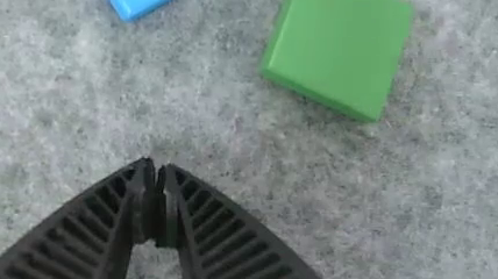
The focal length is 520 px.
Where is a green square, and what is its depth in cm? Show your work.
Position in the image: (341, 31)
Opposite edges: (279, 16), (398, 61)
Size in pixels = √((398 - 279)² + (61 - 16)²) = 127 px
Real size ≈ 3.6 cm
Depth = focal length × real size / size in pixels = 520 × 3.6 / 127 = 14.7 cm
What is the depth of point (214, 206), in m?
0.113
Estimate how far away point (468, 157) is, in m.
0.158
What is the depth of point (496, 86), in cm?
16.2
